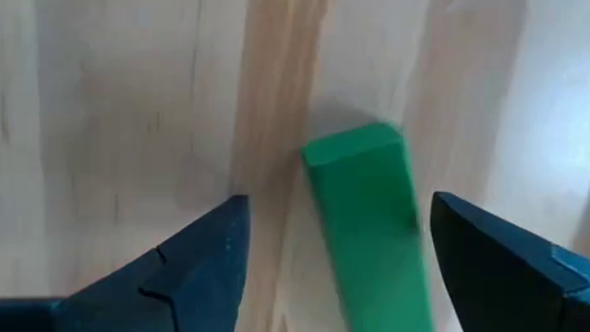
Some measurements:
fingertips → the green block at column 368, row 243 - 1 cm.
